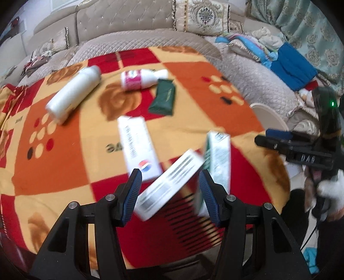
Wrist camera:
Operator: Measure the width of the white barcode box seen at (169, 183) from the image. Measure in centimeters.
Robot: approximately 2.7 cm
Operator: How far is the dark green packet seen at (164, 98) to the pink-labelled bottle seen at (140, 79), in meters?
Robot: approximately 0.074 m
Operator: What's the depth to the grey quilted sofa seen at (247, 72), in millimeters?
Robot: approximately 805 mm
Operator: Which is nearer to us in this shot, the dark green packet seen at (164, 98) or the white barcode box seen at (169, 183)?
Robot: the white barcode box
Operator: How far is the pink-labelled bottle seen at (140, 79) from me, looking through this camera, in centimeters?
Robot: approximately 26.8 cm
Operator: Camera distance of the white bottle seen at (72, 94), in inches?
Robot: approximately 8.8 in
